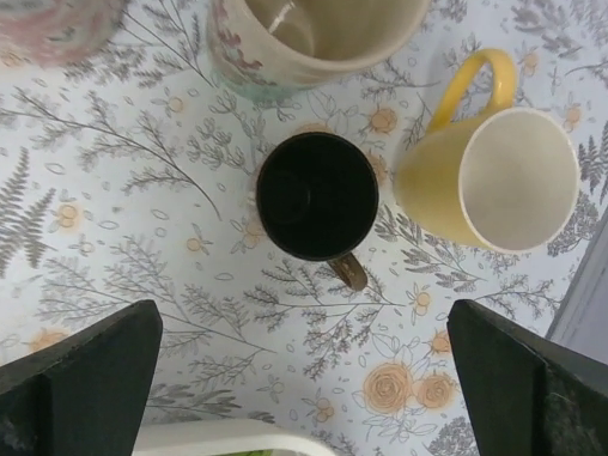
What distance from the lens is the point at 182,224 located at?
33.6 centimetres

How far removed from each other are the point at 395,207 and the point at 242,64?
167mm

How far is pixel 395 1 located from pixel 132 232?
8.04 inches

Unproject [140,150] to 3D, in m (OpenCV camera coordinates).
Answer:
(-0.102, -0.048, 0.326)

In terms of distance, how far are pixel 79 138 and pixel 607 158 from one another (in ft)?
1.330

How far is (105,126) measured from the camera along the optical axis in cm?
32.0

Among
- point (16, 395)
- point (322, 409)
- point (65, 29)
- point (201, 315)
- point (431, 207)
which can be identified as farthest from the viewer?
point (322, 409)

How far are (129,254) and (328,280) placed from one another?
0.443 ft

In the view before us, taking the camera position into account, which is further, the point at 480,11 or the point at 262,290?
the point at 480,11

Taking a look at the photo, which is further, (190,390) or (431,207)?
(190,390)

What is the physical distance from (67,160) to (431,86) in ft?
0.829

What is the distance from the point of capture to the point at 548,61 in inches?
16.05

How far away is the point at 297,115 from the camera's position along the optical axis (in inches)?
13.92

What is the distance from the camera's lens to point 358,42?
276 millimetres

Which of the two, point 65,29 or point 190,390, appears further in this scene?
point 190,390

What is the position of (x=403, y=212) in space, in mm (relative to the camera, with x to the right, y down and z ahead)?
(73, -11, 378)

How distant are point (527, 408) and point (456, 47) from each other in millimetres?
340

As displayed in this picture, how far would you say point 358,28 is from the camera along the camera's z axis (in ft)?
0.926

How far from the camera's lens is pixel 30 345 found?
314 mm

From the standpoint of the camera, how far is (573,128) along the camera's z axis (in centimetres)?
41.8

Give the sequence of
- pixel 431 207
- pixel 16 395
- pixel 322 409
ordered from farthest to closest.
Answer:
pixel 322 409 → pixel 431 207 → pixel 16 395

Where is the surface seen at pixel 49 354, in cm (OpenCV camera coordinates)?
(-4.9, 2.5, 9.9)

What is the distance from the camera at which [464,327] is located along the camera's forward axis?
0.136 meters
